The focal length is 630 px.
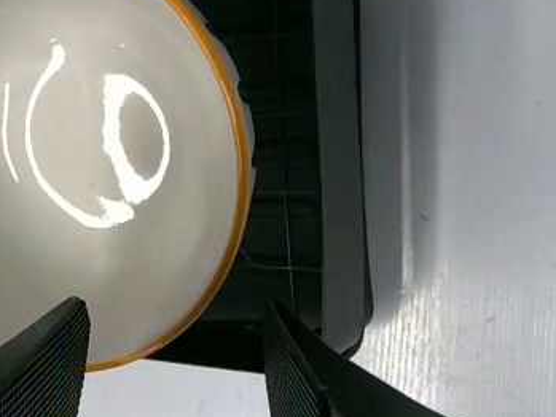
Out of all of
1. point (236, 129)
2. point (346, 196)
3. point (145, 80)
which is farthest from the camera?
point (346, 196)

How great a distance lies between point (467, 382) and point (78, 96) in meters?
0.243

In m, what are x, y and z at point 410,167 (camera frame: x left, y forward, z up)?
(-0.066, 0.330, 0.020)

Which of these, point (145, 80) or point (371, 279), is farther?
point (371, 279)

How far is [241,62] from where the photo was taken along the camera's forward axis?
329 millimetres

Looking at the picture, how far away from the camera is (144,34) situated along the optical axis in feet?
0.501

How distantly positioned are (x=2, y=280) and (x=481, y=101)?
0.238 meters

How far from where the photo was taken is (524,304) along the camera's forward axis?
31.3cm

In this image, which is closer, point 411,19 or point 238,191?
point 238,191

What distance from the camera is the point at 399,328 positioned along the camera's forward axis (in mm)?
335

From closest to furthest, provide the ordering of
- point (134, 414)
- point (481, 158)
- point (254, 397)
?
point (481, 158)
point (254, 397)
point (134, 414)

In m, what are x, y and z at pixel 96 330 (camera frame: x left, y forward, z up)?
(0.051, 0.169, -0.034)

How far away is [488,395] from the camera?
1.051ft

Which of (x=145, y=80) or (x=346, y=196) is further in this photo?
(x=346, y=196)

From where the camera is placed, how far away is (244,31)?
0.328 m

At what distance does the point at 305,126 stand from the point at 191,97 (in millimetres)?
169

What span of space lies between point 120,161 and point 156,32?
0.046 meters

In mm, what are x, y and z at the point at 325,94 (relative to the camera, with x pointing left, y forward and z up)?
(-17, 240, 43)

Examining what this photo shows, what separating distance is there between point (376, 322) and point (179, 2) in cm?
24.1

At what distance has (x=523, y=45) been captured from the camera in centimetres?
30.8

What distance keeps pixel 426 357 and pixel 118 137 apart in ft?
0.715

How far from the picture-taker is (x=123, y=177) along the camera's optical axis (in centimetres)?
18.1

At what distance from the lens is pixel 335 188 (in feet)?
0.805
